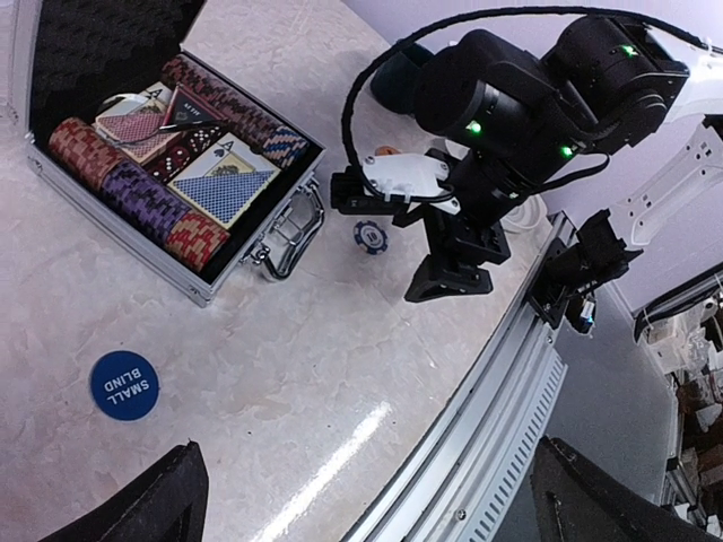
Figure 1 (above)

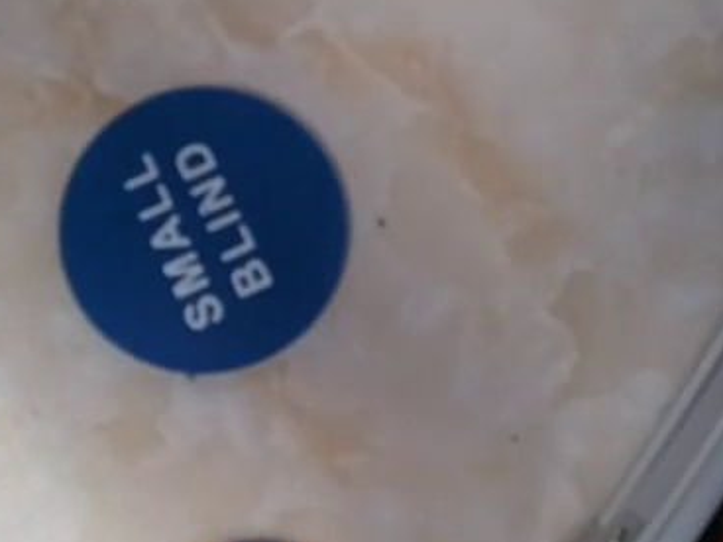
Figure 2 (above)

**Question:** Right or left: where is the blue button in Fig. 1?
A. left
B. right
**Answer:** A.

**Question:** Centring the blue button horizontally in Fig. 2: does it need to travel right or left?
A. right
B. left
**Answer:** A.

